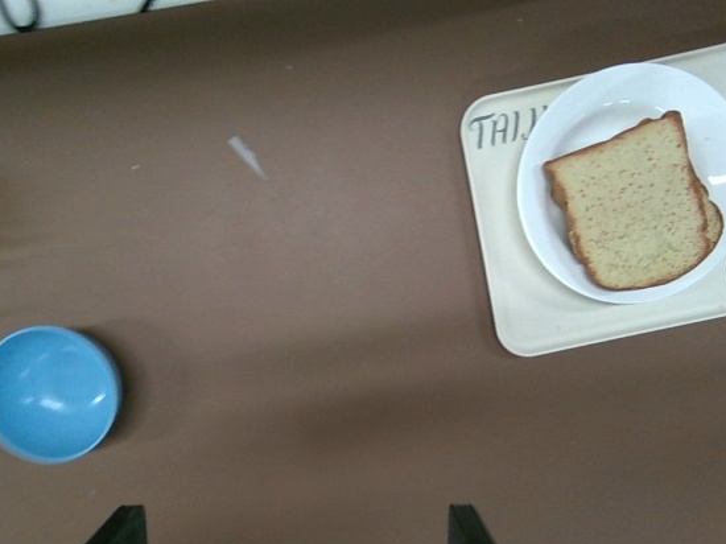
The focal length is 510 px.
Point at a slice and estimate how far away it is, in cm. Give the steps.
Position in the image: (631, 198)
Opposite edges: (609, 140), (667, 282)
Apparent size = √((667 − 609)² + (282 − 140)²) = 153 px
Physical size ≈ 14.0 cm
Distance from the camera = focal length × physical size ÷ apparent size = 510 × 14.0 ÷ 153 = 46.7 cm
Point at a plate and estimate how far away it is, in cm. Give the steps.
Position in the image: (592, 119)
Opposite edges: (633, 64), (633, 303)
Apparent size = 303 − 64 = 239 px
Physical size ≈ 22.8 cm
Distance from the camera = focal length × physical size ÷ apparent size = 510 × 22.8 ÷ 239 = 48.7 cm
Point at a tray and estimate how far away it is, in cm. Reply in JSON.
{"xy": [526, 318], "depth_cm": 53.1}
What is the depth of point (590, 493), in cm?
54.7
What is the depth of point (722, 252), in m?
0.505
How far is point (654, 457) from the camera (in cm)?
54.1
